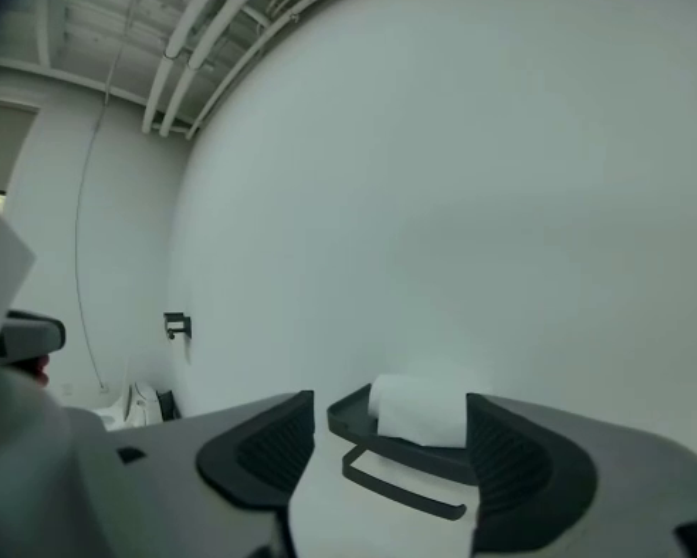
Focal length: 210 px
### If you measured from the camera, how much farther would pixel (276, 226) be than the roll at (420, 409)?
Roughly 28.1 centimetres.

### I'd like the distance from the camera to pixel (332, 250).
Roughly 33.3 centimetres.

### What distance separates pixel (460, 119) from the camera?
Roughly 22.2 centimetres.

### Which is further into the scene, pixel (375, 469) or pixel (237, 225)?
Pixel (237, 225).

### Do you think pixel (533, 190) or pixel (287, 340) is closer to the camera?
Pixel (533, 190).

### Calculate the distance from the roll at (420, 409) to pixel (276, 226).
Roughly 42.1 centimetres.

